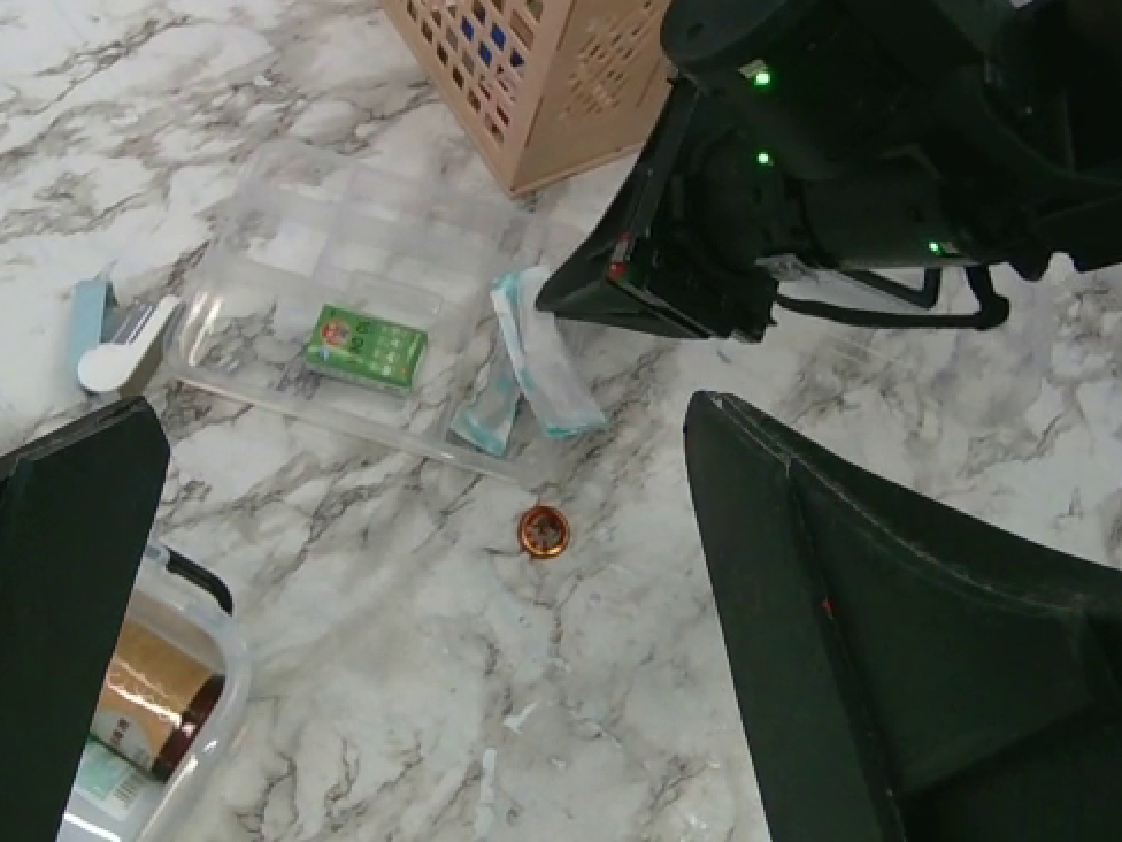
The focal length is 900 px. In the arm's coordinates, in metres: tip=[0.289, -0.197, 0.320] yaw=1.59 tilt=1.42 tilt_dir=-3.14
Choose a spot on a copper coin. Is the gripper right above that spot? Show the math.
Copper coin: pixel (541, 525)
Where the gripper would land: (349, 688)
Gap right in the image: about 0.091 m
Gap up in the image: about 0.077 m
Image right, in the arm's axes = (cos(yaw), sin(yaw)) = (cos(1.59), sin(1.59)) = (-0.019, 1.000)
Image up, in the arm's axes = (-sin(yaw), cos(yaw)) = (-1.000, -0.019)
Move = gap right * image right + gap up * image up = 0.091 * (-0.019, 1.000) + 0.077 * (-1.000, -0.019) = (-0.079, 0.090) m
New position = tip + move = (0.289, -0.197) + (-0.079, 0.090) = (0.210, -0.107) m
Length of the move = sqrt((-0.079)^2 + 0.090^2) = 0.120 m
Lined up (within 0.02 m)? 0.120 >= 0.02, so no
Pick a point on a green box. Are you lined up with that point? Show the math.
Green box: pixel (362, 348)
Where the gripper would land: (349, 688)
Gap right in the image: about -0.005 m
Gap up in the image: about 0.159 m
Image right, in the arm's axes = (cos(yaw), sin(yaw)) = (cos(1.59), sin(1.59)) = (-0.019, 1.000)
Image up, in the arm's axes = (-sin(yaw), cos(yaw)) = (-1.000, -0.019)
Move = gap right * image right + gap up * image up = -0.005 * (-0.019, 1.000) + 0.159 * (-1.000, -0.019) = (-0.159, -0.008) m
New position = tip + move = (0.289, -0.197) + (-0.159, -0.008) = (0.130, -0.205) m
Length of the move = sqrt((-0.159)^2 + (-0.008)^2) = 0.159 m
Lined up (within 0.02 m)? 0.159 >= 0.02, so no
